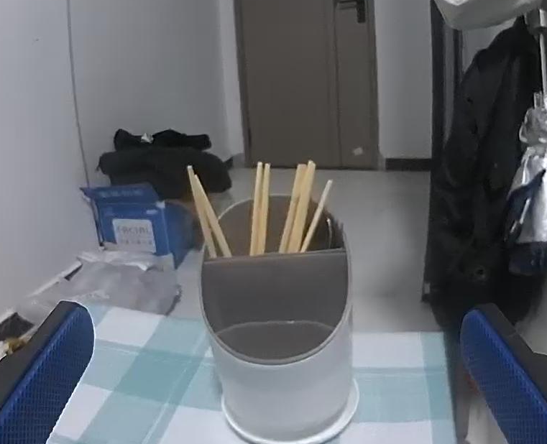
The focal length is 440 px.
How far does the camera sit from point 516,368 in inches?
3.14

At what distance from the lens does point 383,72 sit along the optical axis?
2405 millimetres

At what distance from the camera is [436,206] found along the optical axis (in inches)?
23.85

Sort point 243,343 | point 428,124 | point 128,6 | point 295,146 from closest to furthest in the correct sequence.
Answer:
point 243,343 → point 128,6 → point 428,124 → point 295,146

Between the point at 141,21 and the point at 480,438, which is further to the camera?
the point at 141,21

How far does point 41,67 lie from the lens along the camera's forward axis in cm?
119.5

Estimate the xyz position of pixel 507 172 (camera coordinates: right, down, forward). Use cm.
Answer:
(30.2, -5.8, 51.5)

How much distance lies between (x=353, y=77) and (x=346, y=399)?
2390mm

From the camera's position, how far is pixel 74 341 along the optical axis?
0.322 ft

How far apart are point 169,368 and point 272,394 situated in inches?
6.78

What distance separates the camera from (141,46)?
173.8cm

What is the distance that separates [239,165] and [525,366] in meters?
2.820

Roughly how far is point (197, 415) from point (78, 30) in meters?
1.420

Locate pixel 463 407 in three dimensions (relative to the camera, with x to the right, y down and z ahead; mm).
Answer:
(402, 407, 831)

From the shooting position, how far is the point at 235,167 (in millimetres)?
2853

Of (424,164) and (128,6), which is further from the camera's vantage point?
(424,164)

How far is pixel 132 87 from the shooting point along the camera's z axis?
67.16 inches

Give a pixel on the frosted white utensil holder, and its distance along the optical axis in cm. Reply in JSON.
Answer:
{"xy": [286, 368], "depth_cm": 28.0}
